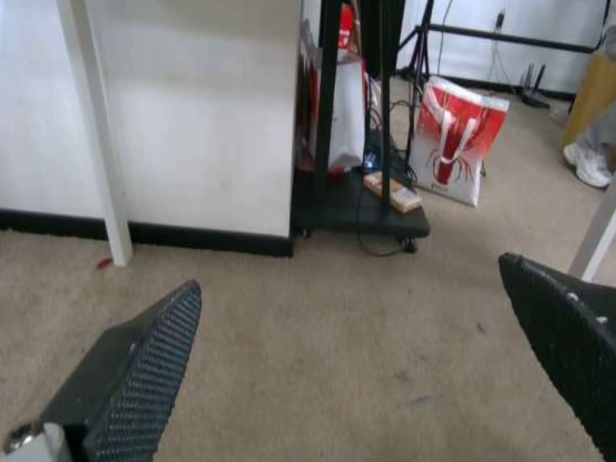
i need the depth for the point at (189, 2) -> roughly 0.770 m
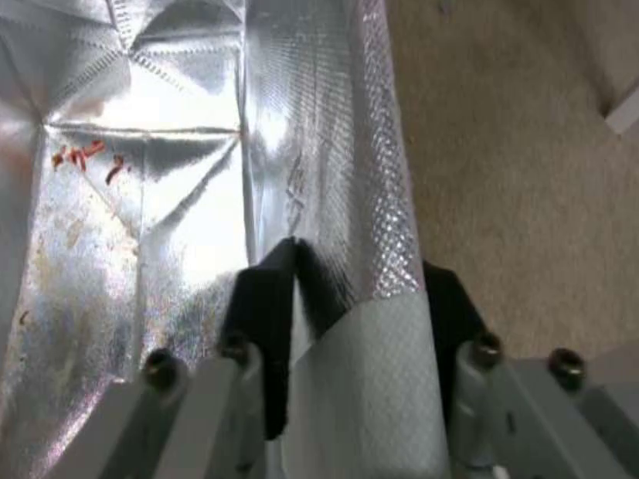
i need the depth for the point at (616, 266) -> roughly 0.467 m
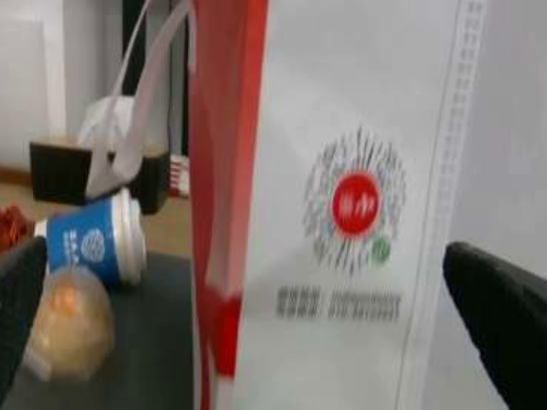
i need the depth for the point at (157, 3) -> roughly 0.996 m
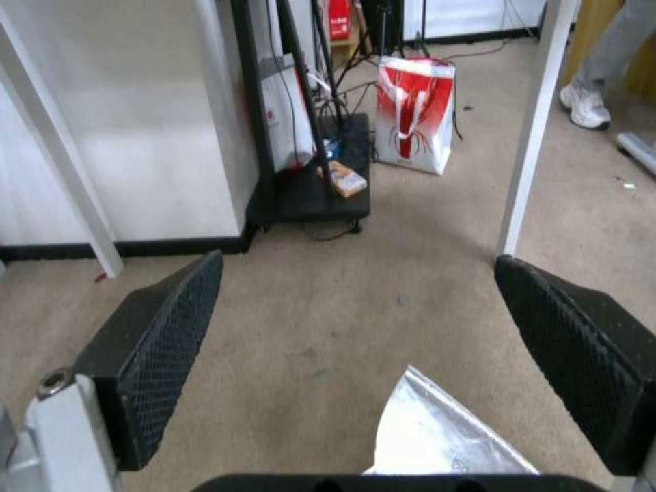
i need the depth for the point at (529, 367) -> roughly 0.707 m
